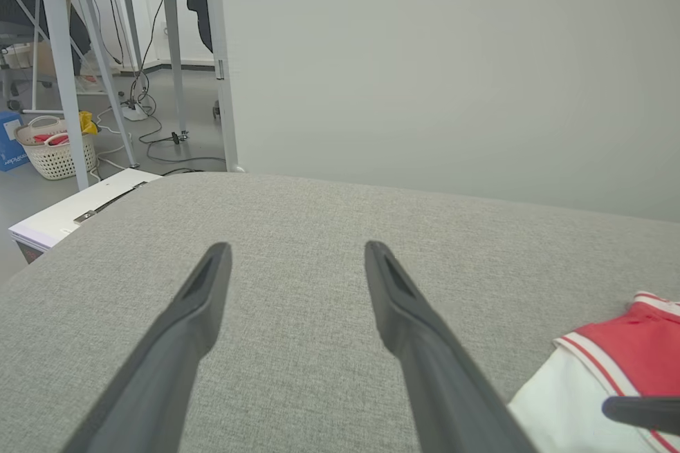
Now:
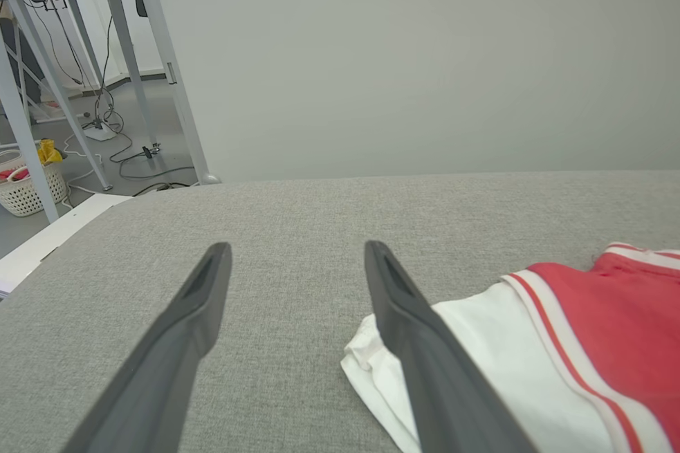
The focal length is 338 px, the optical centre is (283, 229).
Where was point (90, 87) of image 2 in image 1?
[128, 68]
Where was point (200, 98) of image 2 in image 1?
[242, 96]
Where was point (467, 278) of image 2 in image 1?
[454, 273]
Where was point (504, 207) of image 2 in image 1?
[496, 225]
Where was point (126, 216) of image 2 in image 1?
[172, 188]
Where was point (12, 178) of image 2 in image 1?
[48, 142]
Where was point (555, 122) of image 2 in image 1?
[560, 165]
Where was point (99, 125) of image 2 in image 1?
[132, 105]
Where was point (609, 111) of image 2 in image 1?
[609, 162]
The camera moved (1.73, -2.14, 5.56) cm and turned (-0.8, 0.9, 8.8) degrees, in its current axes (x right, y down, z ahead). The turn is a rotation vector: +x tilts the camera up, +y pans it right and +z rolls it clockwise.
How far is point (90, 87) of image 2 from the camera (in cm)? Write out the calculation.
Same point in image 1: (128, 68)
Lens distortion: small
Without the rotation = (128, 68) rotated by (0.8, -0.9, -8.8) degrees = (97, 87)
Shift in x = 97 - 90 = 7 px, too small to triangulate
Depth by eye: about 247.0 cm
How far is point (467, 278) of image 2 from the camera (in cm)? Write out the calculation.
Same point in image 1: (454, 273)
Lens distortion: small
Without the rotation = (454, 273) rotated by (0.8, -0.9, -8.8) degrees = (452, 242)
Shift in y = 242 - 278 = -36 px
Pixels from centre = 242 - 229 = 13 px
Depth = (focal length * move down - pixels from centre * move ahead) / shift = (338 * (-2.14) - 13 * 5.56) / (-36) = (-723.32 - 72.28) / (-36) = -795.6 / (-36) = 22.1 cm
